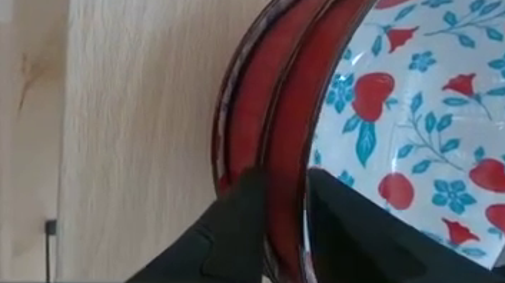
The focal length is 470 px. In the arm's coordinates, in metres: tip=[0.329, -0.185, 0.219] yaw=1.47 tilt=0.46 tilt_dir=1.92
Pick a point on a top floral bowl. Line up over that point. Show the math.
Top floral bowl: pixel (431, 102)
Going straight down, the gripper lands at: (284, 184)
Gap right in the picture: about 0.080 m
Gap up in the picture: about 0.009 m
Picture right, in the arm's axes = (cos(yaw), sin(yaw)) = (cos(1.47), sin(1.47)) = (0.101, 0.995)
Picture up, in the arm's axes = (-sin(yaw), cos(yaw)) = (-0.995, 0.101)
Move = gap right * picture right + gap up * picture up = 0.080 * (0.101, 0.995) + 0.009 * (-0.995, 0.101) = (-0.001, 0.081) m
Target = tip + move = (0.329, -0.185) + (-0.001, 0.081) = (0.328, -0.104) m
Distance to move = sqrt((-0.001)^2 + 0.081^2) = 0.081 m
Lined up before the move (within 0.02 m)? 0.081 >= 0.02, so no
